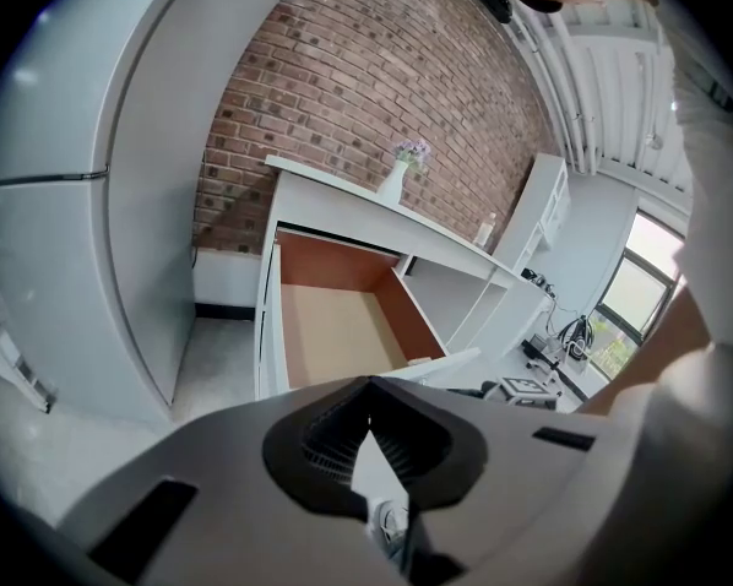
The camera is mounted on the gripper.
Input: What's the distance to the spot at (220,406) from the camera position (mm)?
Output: 491 millimeters
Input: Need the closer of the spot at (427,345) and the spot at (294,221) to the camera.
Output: The spot at (294,221)
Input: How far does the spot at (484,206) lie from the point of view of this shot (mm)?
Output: 1226 millimeters
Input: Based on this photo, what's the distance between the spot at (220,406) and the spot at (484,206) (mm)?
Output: 1945 millimeters
